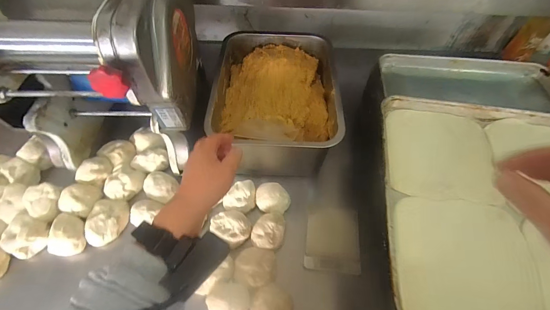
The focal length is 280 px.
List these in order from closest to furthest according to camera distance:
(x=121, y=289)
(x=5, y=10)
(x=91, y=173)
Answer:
(x=121, y=289) → (x=5, y=10) → (x=91, y=173)

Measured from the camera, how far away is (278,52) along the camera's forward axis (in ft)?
2.256

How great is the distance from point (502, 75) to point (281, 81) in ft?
1.681

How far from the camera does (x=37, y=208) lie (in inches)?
21.06

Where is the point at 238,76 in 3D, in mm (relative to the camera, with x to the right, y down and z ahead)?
(-88, -190, 678)

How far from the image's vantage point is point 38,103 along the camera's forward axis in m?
0.494

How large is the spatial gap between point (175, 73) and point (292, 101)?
0.298 metres

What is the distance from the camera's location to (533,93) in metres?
0.636

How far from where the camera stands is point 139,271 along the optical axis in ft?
0.920

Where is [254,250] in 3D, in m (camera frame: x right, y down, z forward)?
(-0.037, 0.174, 0.511)

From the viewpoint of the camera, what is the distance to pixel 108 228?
53.1 centimetres

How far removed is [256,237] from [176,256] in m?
0.240

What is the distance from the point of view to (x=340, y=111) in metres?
0.543

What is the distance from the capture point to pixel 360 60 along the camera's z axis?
83.3 centimetres

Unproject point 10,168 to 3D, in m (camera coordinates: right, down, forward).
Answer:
(-0.545, 0.028, 0.579)

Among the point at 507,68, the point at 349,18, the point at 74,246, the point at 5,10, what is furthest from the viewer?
the point at 349,18

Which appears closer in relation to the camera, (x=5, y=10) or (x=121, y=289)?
(x=121, y=289)

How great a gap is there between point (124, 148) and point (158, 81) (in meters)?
0.297

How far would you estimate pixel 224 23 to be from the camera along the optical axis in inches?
35.11

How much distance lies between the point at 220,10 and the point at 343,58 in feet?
1.314

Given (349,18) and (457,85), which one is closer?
(457,85)

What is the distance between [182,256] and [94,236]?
0.330 meters

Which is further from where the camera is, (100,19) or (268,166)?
(268,166)
